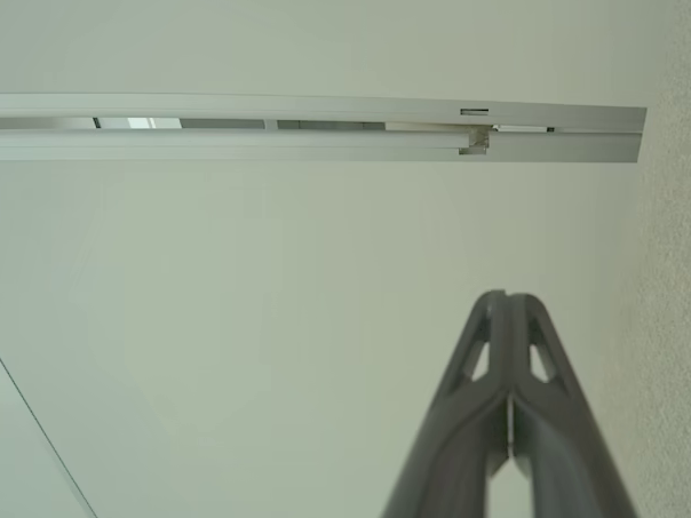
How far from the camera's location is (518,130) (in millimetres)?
666

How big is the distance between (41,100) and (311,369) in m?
0.479

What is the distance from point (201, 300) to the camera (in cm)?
85.3

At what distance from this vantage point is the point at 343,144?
2.300 ft

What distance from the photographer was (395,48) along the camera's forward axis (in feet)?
2.103

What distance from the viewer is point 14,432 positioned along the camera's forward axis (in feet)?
3.462

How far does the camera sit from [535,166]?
2.231ft

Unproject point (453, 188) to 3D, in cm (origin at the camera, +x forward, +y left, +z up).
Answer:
(71.1, -13.6, 9.1)

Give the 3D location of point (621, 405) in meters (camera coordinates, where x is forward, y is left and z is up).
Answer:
(0.402, -0.210, -0.114)

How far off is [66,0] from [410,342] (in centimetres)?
57.7

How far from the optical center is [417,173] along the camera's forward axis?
710 millimetres

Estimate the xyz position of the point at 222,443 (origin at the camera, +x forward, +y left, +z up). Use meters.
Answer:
(1.001, 0.195, -0.302)

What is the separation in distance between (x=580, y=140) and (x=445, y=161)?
170mm

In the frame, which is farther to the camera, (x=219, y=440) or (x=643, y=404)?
(x=219, y=440)

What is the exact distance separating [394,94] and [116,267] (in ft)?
1.456

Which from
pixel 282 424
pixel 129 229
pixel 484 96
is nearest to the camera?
pixel 484 96

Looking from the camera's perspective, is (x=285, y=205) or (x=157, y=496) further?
(x=157, y=496)

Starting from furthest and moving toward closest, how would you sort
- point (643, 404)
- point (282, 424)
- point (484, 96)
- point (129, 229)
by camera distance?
point (282, 424) → point (129, 229) → point (484, 96) → point (643, 404)

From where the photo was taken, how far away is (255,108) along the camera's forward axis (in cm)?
69.7

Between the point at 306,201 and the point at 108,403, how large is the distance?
0.484 meters

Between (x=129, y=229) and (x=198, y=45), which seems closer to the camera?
(x=198, y=45)

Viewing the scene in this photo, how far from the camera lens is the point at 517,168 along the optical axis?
0.685 metres

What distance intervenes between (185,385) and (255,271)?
0.245 meters
